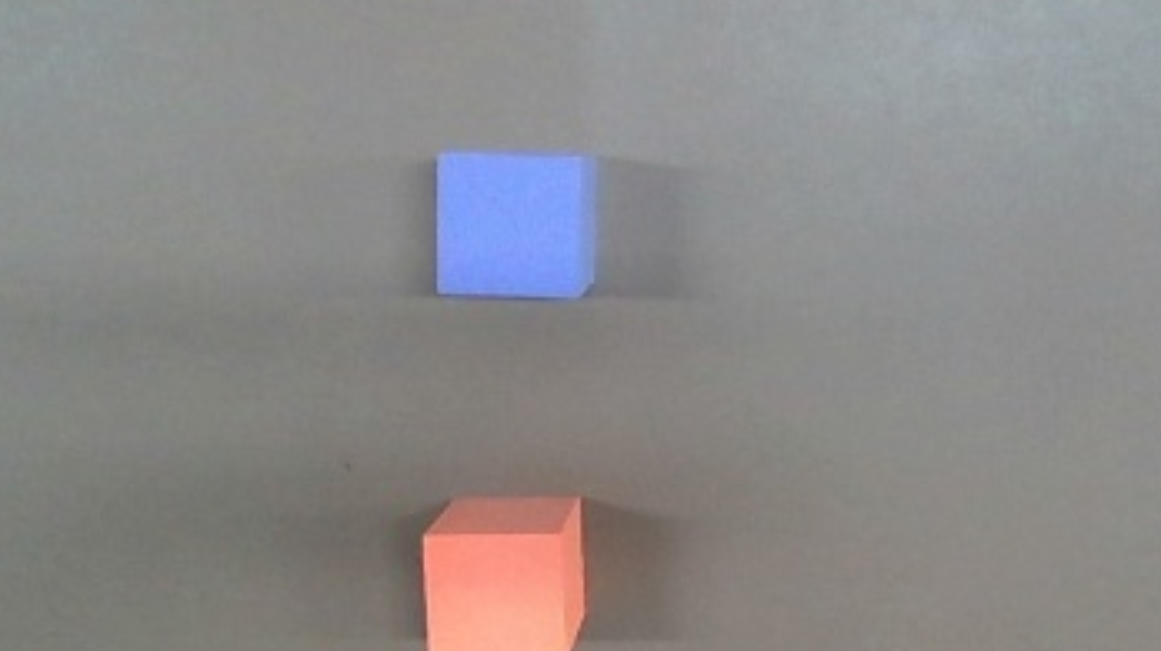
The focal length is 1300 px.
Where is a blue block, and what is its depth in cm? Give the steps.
Position in the image: (512, 215)
Endpoints: (438, 227), (592, 227)
Apparent size = 592 - 438 = 154 px
Actual size ~ 6.5 cm
Distance from the camera = focal length * actual size / apparent size = 1300 * 6.5 / 154 = 54.9 cm
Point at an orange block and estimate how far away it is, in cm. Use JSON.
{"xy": [498, 555], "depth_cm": 56.9}
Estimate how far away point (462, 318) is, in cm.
61.4
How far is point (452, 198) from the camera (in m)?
0.543
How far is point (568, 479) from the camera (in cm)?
62.6
